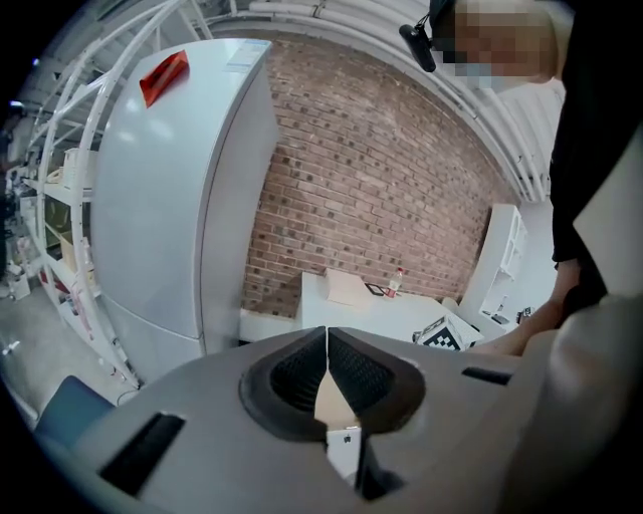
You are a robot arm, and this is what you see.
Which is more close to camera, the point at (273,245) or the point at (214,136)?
the point at (214,136)
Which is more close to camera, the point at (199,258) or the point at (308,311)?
the point at (199,258)
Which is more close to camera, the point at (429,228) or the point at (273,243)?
the point at (273,243)
